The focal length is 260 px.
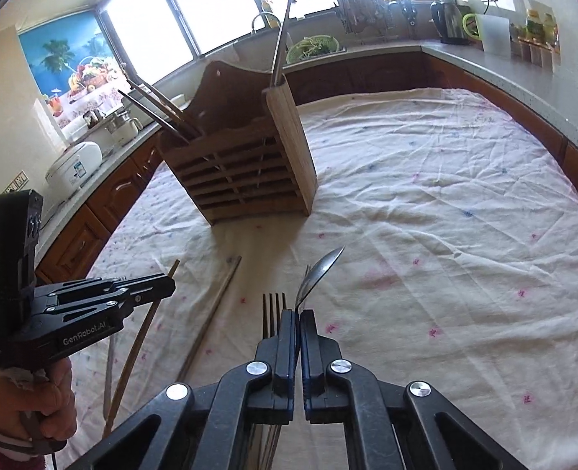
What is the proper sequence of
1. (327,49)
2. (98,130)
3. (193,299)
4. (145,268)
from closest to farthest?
1. (193,299)
2. (145,268)
3. (327,49)
4. (98,130)

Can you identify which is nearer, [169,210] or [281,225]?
[281,225]

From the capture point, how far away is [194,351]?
200mm

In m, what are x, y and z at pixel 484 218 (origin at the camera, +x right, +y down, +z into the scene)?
(0.181, -0.018, 0.189)

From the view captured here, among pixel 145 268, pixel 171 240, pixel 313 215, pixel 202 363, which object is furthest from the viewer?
pixel 171 240

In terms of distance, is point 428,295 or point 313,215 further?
point 313,215

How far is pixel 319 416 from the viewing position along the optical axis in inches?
2.53

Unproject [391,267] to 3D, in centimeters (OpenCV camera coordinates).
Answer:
(8.3, 2.6, 19.6)

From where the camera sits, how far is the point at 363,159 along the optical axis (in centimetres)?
31.8

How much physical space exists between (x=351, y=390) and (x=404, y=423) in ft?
0.069

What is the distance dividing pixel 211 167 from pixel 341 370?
0.790ft

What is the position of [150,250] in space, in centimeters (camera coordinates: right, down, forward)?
(-20.7, 2.1, 34.5)

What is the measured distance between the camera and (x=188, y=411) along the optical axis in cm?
5.8

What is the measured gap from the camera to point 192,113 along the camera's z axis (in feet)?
0.913

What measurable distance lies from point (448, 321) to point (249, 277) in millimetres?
177

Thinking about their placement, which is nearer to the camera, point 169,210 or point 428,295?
point 428,295

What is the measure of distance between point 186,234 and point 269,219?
0.412 ft

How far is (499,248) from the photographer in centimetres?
16.3

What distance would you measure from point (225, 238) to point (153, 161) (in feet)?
4.009

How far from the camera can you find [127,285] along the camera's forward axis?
0.562ft

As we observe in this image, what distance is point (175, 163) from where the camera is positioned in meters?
0.267

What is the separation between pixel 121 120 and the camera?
1211mm

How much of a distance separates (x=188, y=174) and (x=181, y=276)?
0.117 metres
